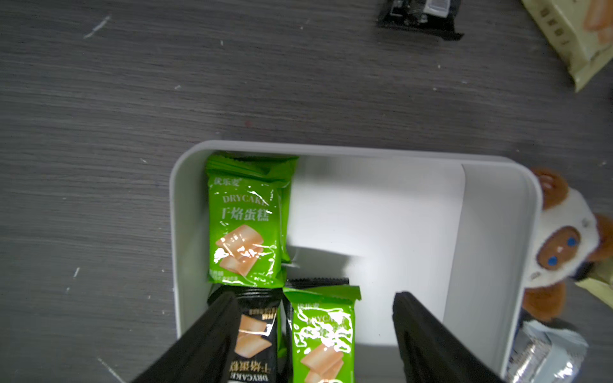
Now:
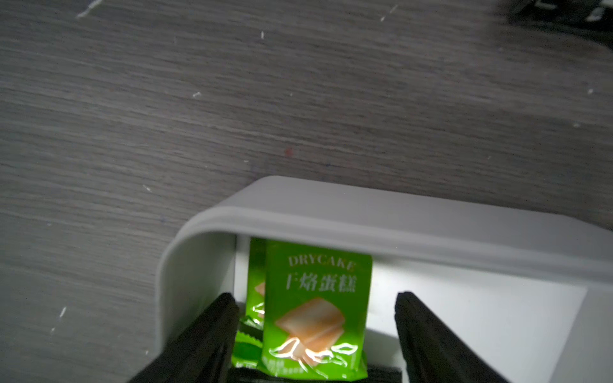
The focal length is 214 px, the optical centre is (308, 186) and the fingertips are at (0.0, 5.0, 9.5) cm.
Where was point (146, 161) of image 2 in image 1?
[142, 140]
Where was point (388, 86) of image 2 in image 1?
[311, 72]
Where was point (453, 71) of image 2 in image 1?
[352, 59]
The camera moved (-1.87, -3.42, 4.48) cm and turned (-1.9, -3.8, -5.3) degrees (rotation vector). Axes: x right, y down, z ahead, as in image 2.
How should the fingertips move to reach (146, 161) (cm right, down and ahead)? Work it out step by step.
Match in image 1: (142, 140)
Lens distortion: small
Corrected for the turn = (142, 140) rotated by (1.9, 3.8, 5.3) degrees = (167, 121)
Disparity in y = 121 - 161 = -40 px
Pixels from centre = 121 - 186 = -65 px
Depth = (focal length * move down - pixels from centre * move ahead) / disparity = (214 * (-3.42) - (-65) * 4.48) / (-40) = (-731.88 - (-291.2)) / (-40) = -440.68 / (-40) = 11.0 cm
Right of the camera = (x - centre x) * depth / focal length = (146 - 308) * 11.0 / 214 = -8.3 cm
Down from the camera = (y - centre y) * depth / focal length = (161 - 186) * 11.0 / 214 = -1.3 cm
From the fingertips = (right, down, depth) - fingertips = (-8.3, -1.3, 11.0) - (0.0, 5.0, 9.5) = (-8.3, -6.3, 1.5) cm
Is that point where the fingertips would close? no
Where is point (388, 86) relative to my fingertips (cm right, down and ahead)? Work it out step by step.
Match in image 1: (311, 72)
Lens distortion: small
Corrected for the turn = (311, 72) rotated by (1.9, 3.8, 5.3) degrees = (337, 64)
Disparity in x = 337 - 388 = -51 px
Pixels from centre = 337 - 308 = 29 px
Depth = (focal length * move right - pixels from centre * move ahead) / disparity = (214 * (-1.87) - 29 * 4.48) / (-51) = (-400.18 - 129.92) / (-51) = -530.1 / (-51) = 10.4 cm
Right of the camera ~ 3.9 cm
Down from the camera ~ -4.5 cm
From the fingertips = (right, down, depth) - fingertips = (3.9, -4.5, 10.4) - (0.0, 5.0, 9.5) = (3.9, -9.5, 0.9) cm
Is that point where the fingertips would close? no
